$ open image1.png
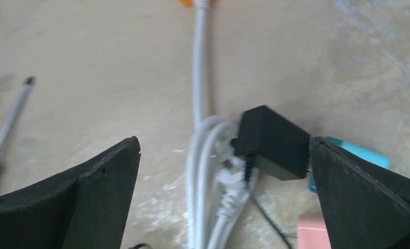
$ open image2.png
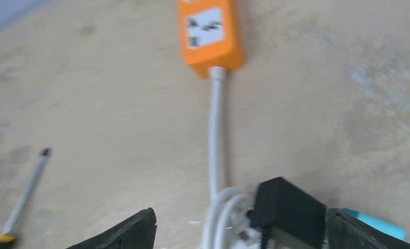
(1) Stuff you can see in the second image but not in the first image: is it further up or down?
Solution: Up.
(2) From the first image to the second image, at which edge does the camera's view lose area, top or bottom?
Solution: Bottom.
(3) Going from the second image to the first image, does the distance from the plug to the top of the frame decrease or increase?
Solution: Decrease.
